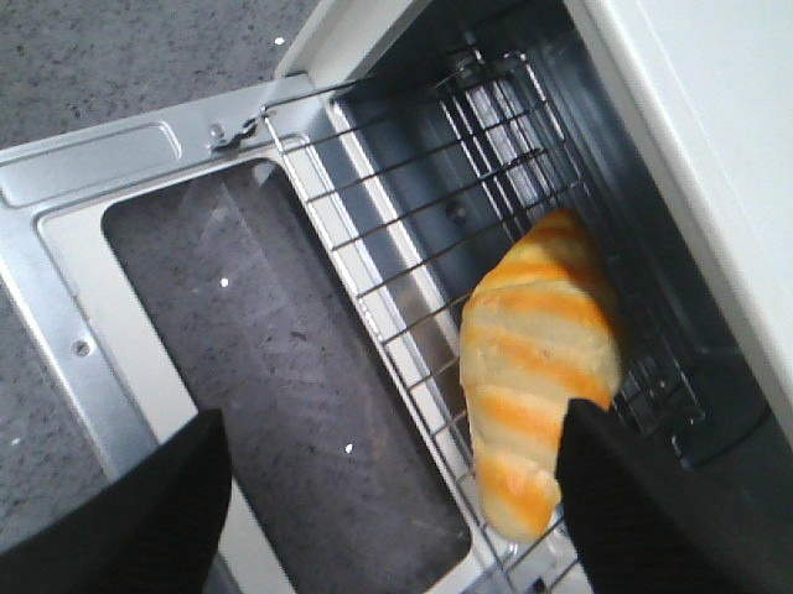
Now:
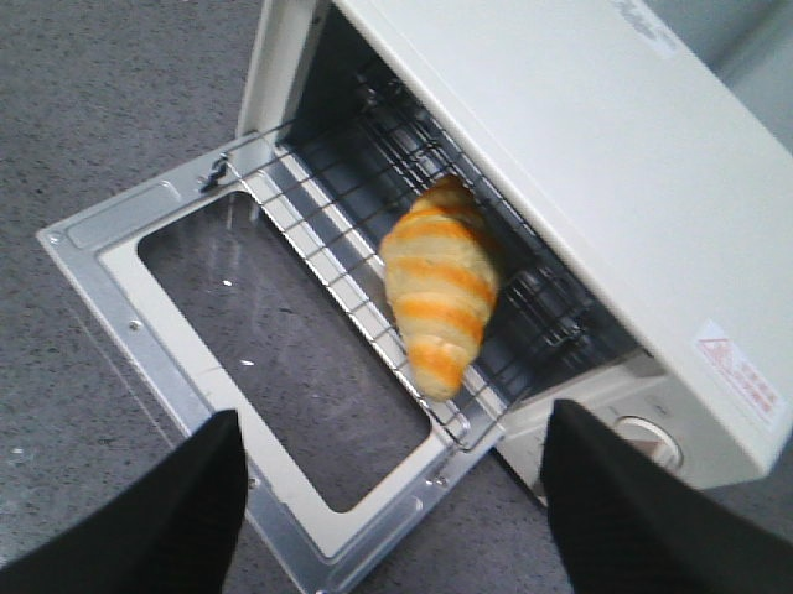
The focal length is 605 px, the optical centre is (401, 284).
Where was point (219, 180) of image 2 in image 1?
[245, 140]
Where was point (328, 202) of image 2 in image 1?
[388, 199]
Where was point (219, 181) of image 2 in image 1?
[244, 141]
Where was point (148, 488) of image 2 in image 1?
on the gripper
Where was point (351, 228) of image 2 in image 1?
[412, 243]
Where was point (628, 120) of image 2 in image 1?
out of view
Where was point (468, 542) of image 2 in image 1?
out of view
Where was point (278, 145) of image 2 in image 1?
[332, 102]
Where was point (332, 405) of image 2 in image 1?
[339, 478]
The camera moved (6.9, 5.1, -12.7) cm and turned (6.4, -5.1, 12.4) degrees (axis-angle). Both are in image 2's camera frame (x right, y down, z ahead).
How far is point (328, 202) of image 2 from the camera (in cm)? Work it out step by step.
In image 1: (388, 199)
Lens distortion: small
Without the rotation = (388, 199) rotated by (-6.4, 5.1, -12.4) degrees = (431, 266)
Shift in x = 431 - 328 = 103 px
Pixels from centre = 431 - 401 = 30 px
Depth = (focal length × move right - pixels from centre × move ahead) / shift = (605 × 6.9 - 30 × (-12.7)) / 103 = (4174.5 - (-381)) / 103 = 4555.5 / 103 = 44.2 cm
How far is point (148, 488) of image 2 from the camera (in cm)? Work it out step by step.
In image 1: it moves with the camera, so can't triangulate
Estimated depth ≈ 8.5 cm
